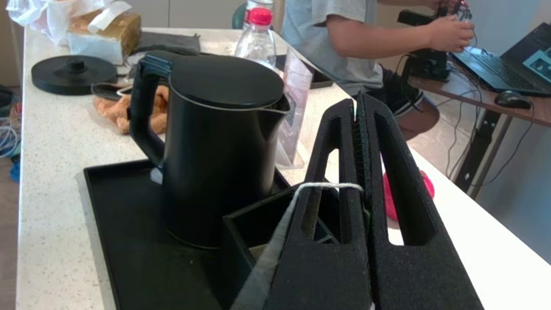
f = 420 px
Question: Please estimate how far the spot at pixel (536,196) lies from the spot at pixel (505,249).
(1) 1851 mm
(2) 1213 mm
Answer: (2) 1213 mm

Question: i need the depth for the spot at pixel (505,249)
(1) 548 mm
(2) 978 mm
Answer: (1) 548 mm

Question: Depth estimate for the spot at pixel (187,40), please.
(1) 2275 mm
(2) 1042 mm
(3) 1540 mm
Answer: (2) 1042 mm

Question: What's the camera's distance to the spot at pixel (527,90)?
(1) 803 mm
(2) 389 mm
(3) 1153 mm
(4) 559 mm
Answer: (3) 1153 mm

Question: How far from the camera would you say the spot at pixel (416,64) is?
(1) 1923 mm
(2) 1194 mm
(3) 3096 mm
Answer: (2) 1194 mm

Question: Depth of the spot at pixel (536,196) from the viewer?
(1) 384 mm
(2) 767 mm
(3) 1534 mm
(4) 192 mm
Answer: (3) 1534 mm

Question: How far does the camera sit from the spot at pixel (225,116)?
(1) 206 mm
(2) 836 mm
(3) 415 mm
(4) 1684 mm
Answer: (3) 415 mm

